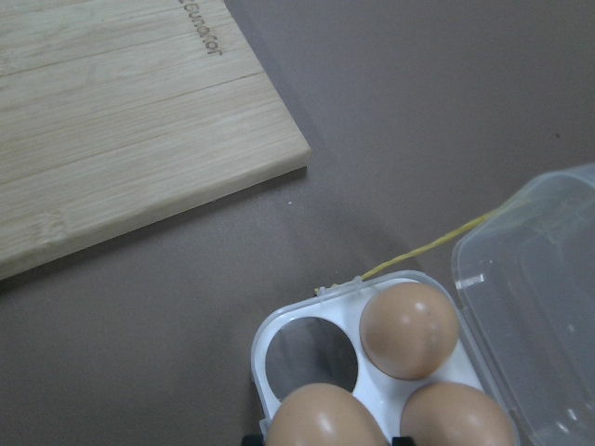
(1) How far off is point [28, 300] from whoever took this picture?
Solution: 0.212 m
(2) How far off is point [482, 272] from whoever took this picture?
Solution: 0.200 m
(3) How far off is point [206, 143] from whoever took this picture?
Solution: 0.246 m
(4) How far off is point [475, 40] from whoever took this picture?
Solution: 0.349 m
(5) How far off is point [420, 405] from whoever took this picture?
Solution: 0.183 m
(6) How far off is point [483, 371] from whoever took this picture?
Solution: 0.198 m
